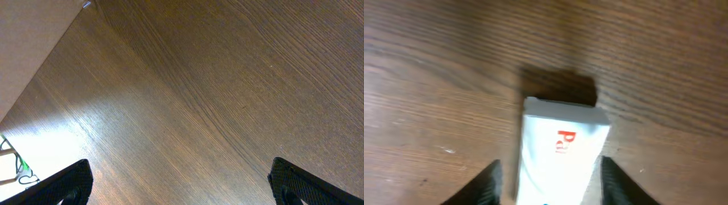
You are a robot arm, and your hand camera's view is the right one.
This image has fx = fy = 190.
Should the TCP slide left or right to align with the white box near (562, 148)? right
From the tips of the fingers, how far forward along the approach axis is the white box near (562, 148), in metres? 0.019 metres
